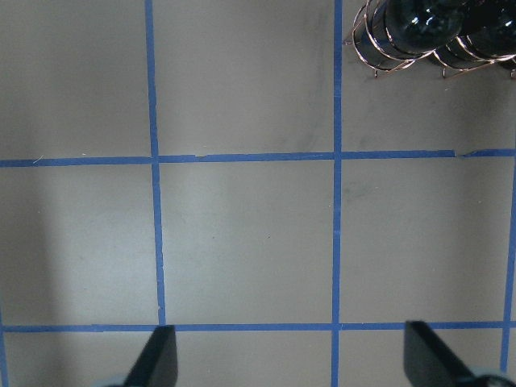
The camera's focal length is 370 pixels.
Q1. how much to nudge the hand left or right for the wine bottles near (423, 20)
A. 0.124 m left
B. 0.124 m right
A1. B.

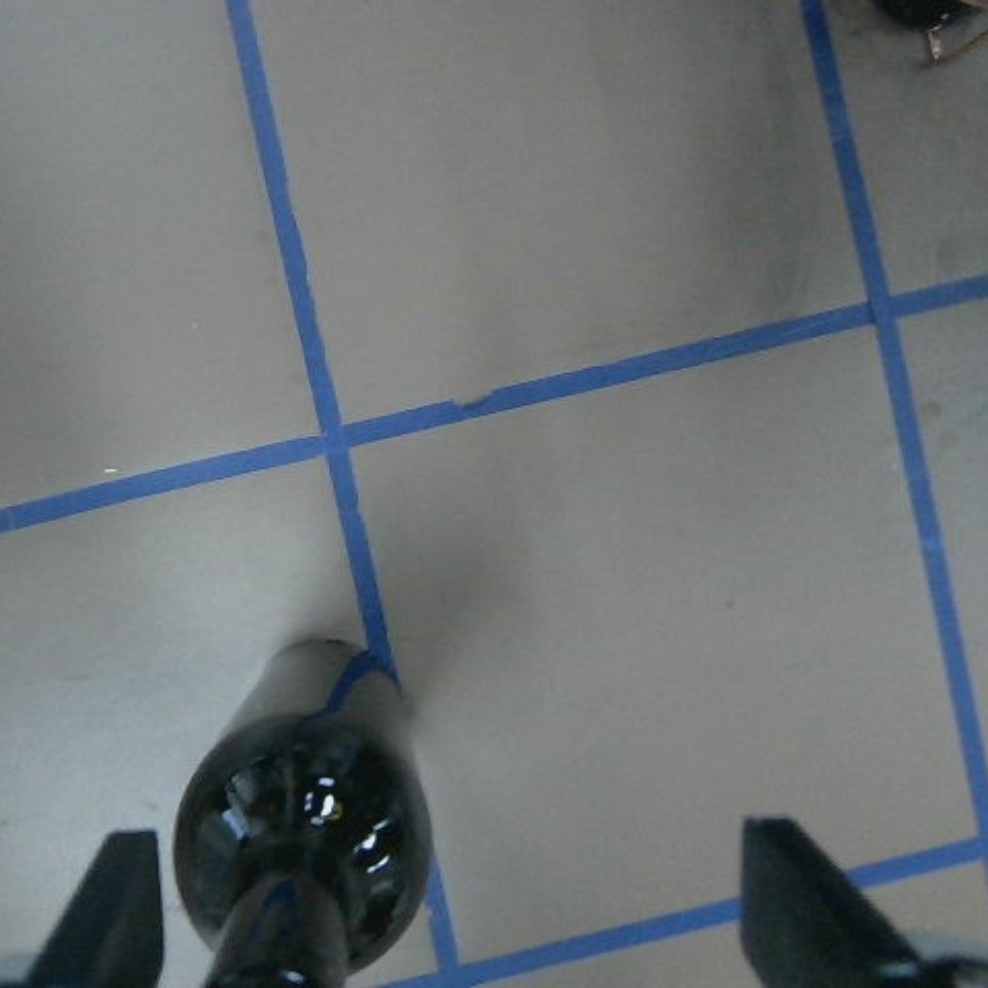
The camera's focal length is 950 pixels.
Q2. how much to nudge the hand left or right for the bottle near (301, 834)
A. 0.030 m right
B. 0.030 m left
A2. B.

